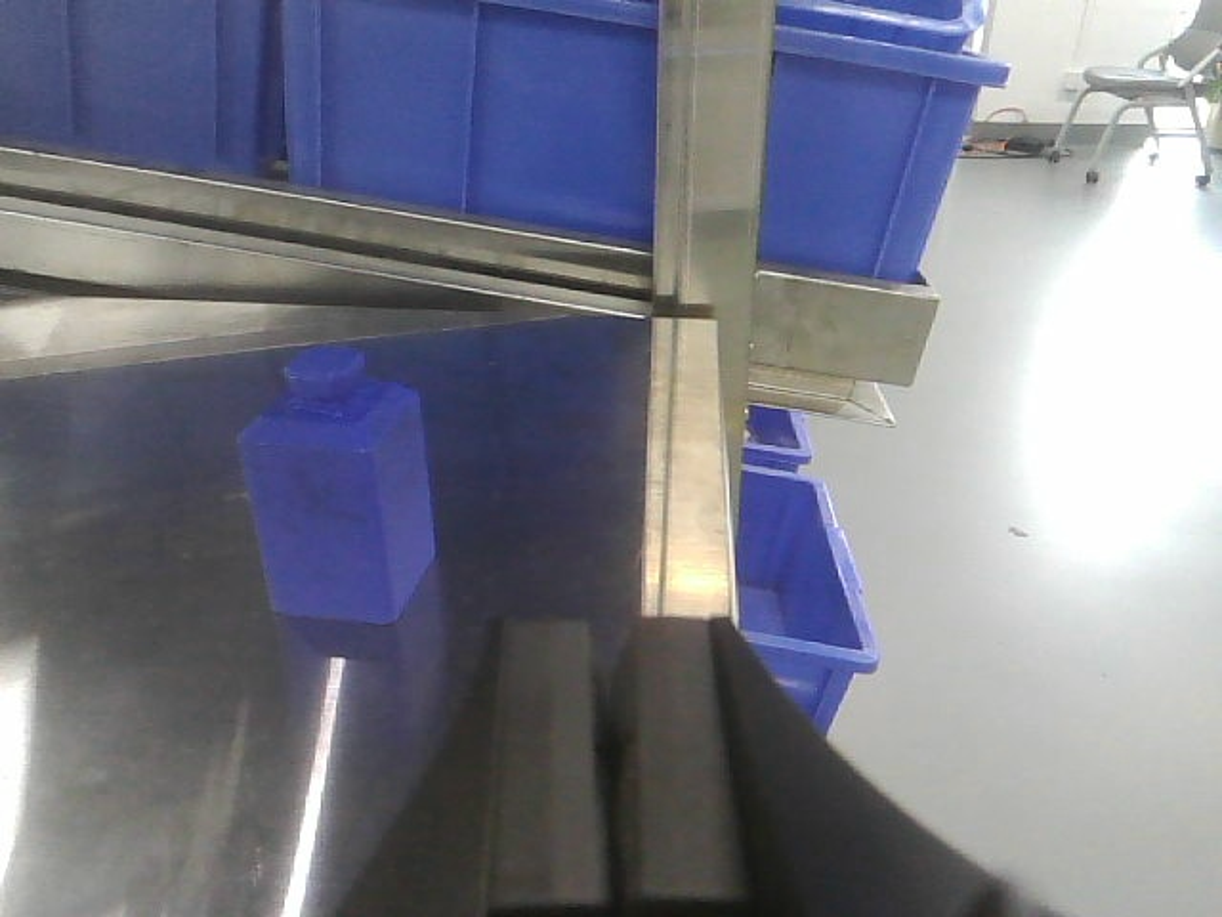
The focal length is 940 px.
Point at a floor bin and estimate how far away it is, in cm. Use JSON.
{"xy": [802, 574], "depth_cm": 125.9}
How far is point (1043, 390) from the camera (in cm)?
219.1
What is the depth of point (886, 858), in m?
0.072
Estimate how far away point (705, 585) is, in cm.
34.6
